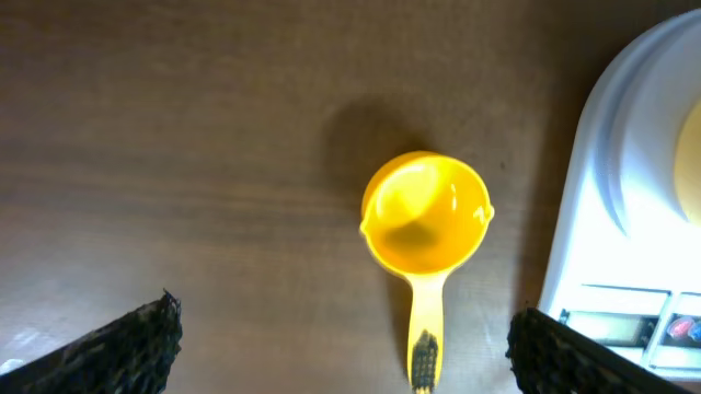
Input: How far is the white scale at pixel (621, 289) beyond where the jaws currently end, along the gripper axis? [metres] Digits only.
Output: 0.093
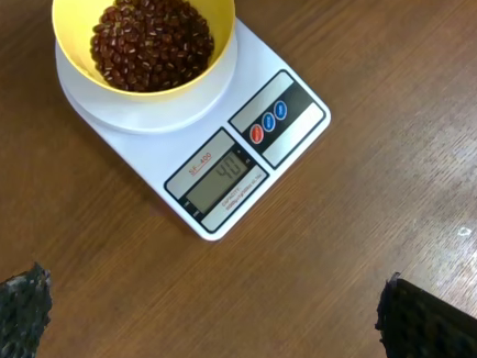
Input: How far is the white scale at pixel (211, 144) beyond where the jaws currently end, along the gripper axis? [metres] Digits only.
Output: 0.195
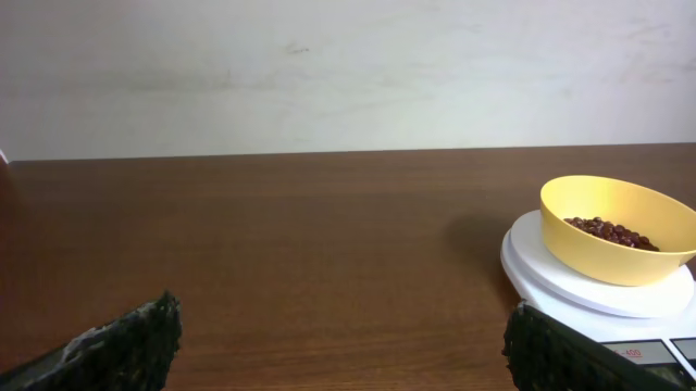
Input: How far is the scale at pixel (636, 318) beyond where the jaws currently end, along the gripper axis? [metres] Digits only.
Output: 0.132
